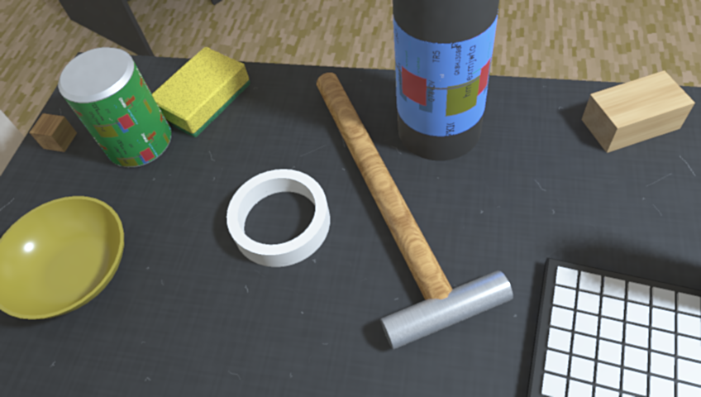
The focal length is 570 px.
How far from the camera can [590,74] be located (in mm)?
1570

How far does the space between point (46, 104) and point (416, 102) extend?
46.1 centimetres

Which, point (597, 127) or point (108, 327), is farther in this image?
point (597, 127)

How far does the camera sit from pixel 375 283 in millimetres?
517

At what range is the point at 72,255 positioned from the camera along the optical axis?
0.562 m

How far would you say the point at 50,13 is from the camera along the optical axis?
197.5cm

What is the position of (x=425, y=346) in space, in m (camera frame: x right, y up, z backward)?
(0.063, -0.125, -0.480)

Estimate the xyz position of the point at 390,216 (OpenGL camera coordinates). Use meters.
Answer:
(0.037, -0.016, -0.528)

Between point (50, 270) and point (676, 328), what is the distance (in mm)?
562

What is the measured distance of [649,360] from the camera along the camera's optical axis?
1.451 ft

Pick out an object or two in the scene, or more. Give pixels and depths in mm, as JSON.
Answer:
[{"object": "can", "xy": [116, 106], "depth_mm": 546}, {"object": "block", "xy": [636, 111], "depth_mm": 548}]

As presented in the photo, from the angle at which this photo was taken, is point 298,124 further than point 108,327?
Yes

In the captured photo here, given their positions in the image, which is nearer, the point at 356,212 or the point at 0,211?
the point at 356,212

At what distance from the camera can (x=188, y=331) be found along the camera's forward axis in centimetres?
50.9

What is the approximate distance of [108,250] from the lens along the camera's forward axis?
55.8cm

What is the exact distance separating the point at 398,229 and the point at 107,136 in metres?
0.308

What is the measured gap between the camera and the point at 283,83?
670mm

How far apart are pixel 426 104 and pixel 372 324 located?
0.668 feet
